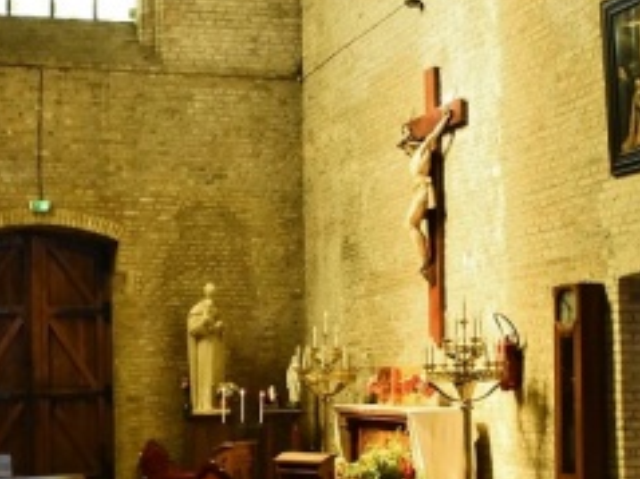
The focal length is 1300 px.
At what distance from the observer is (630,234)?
364 inches

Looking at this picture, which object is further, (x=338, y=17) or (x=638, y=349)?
(x=338, y=17)

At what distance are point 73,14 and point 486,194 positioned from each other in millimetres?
7277

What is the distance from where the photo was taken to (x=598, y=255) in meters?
9.62

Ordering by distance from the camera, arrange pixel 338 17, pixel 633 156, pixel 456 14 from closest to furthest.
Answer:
1. pixel 633 156
2. pixel 456 14
3. pixel 338 17

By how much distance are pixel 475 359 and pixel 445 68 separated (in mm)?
3300

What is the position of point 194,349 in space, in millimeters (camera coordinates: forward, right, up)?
(15309, -1485, -1299)

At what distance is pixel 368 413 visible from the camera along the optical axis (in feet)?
39.2

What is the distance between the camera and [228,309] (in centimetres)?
1617

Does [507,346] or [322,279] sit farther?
[322,279]

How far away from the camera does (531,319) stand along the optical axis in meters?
10.5

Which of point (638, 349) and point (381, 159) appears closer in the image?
point (638, 349)

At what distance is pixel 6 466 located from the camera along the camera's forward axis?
8034 millimetres

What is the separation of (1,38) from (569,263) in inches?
342

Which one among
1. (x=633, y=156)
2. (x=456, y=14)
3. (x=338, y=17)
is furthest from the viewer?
(x=338, y=17)

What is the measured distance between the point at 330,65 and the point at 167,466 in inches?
214

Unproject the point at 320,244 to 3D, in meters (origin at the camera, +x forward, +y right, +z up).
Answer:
(15.87, 0.00, -0.07)

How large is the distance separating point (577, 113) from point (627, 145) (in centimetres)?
83

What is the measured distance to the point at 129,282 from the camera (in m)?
15.8

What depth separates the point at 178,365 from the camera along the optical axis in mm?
15775

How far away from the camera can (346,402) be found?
14.6 meters

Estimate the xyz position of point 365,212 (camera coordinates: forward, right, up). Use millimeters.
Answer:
(14364, 503, 291)

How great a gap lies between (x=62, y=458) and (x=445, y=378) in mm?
6883
